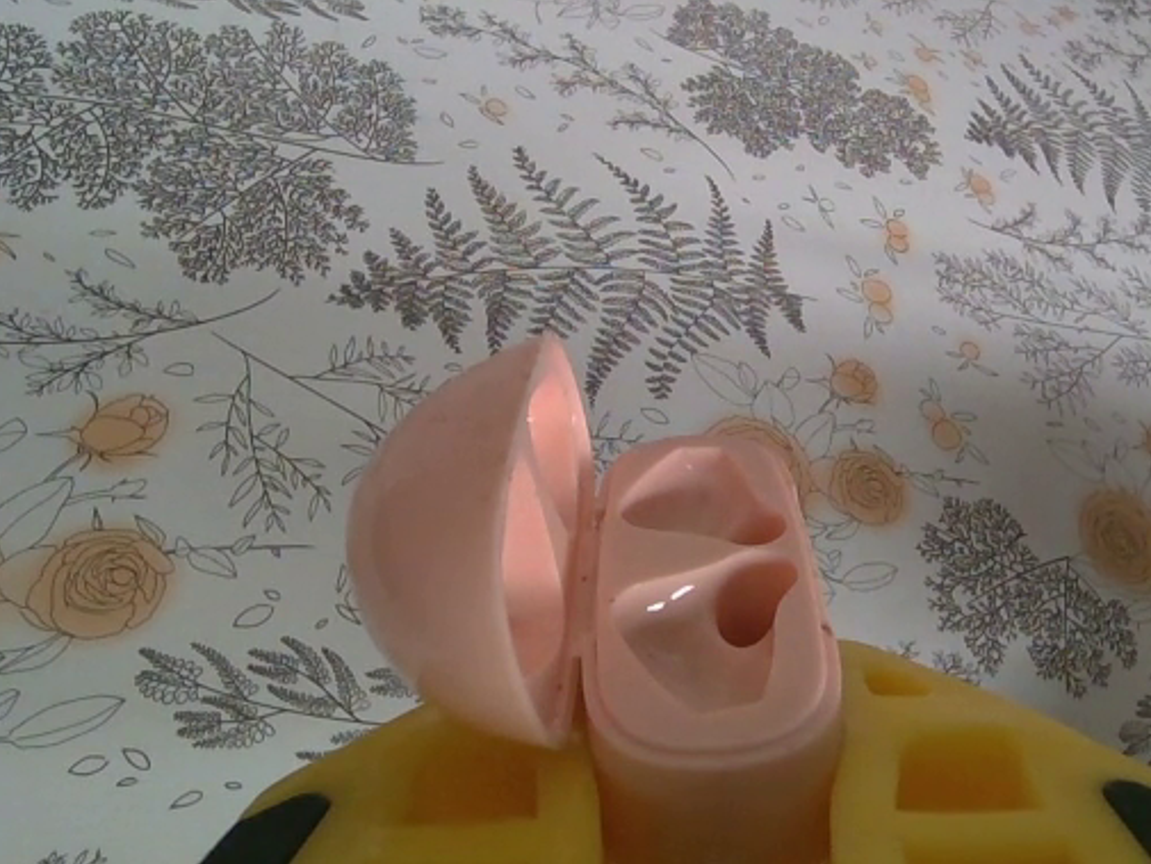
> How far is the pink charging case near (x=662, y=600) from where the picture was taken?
Its depth is about 7 cm.
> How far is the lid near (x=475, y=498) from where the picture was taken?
Its depth is about 6 cm.
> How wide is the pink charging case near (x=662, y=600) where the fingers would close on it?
Roughly 4 cm.
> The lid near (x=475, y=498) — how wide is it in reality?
The lid near (x=475, y=498): about 2 cm.
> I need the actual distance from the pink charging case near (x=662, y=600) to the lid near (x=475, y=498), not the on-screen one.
About 2 cm.
